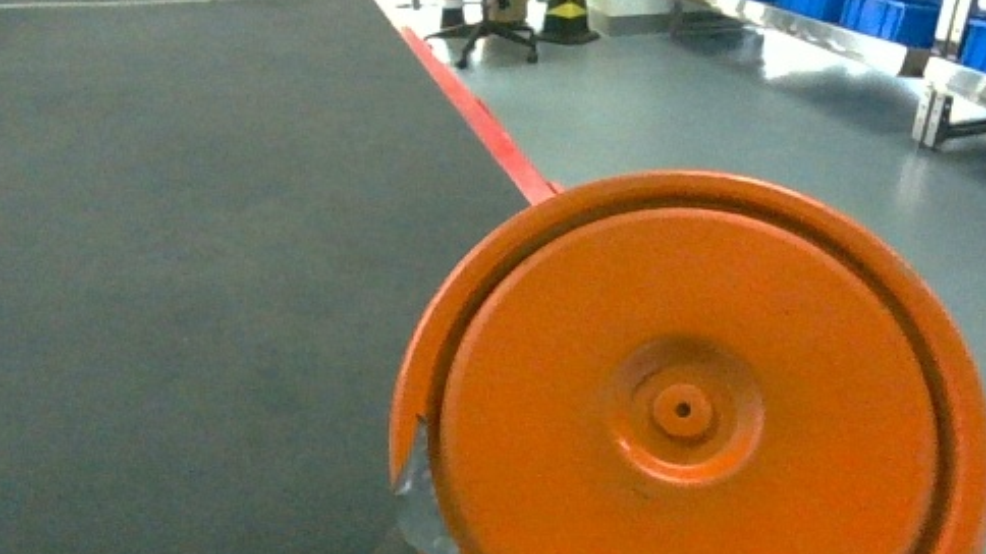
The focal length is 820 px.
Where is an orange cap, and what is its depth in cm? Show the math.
Position in the image: (703, 410)
Opposite edges: (413, 336), (984, 536)
Apparent size = sqrt((984 - 413)**2 + (536 - 336)**2) = 605 px
Physical size ~ 4.9 cm
Distance = focal length * physical size / apparent size = 820 * 4.9 / 605 = 6.6 cm
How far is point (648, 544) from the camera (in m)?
0.066
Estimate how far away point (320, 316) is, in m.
0.543
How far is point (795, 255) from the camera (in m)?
0.066
